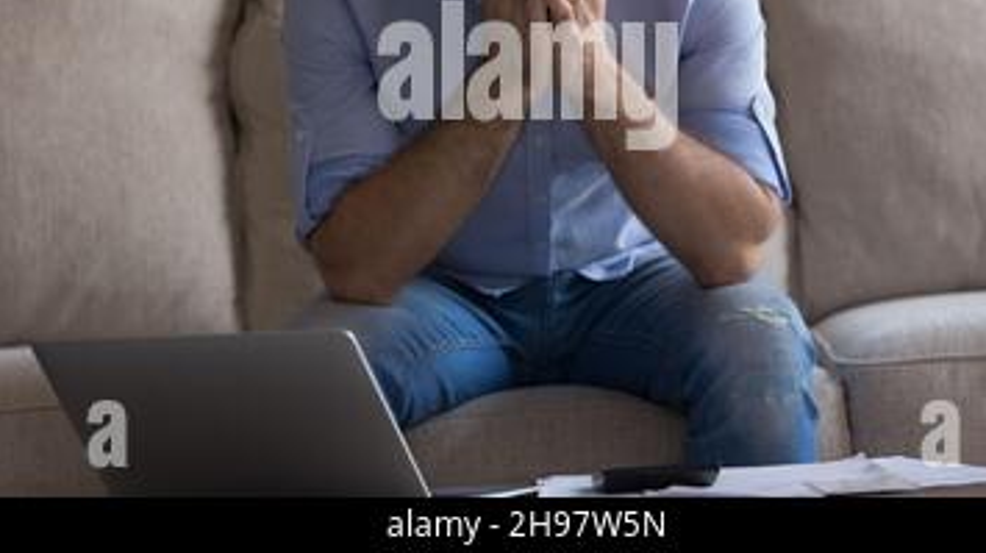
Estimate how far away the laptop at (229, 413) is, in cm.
316.7
